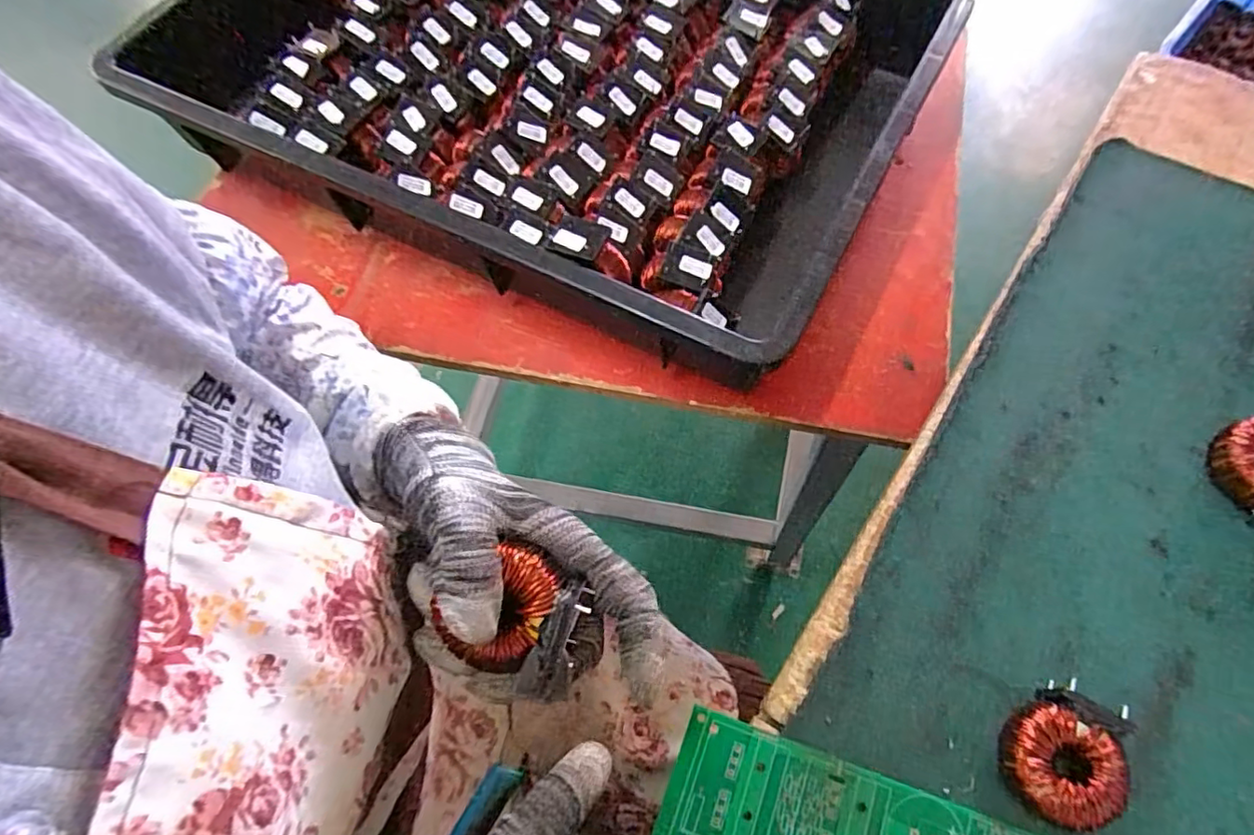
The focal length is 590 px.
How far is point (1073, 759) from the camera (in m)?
0.267
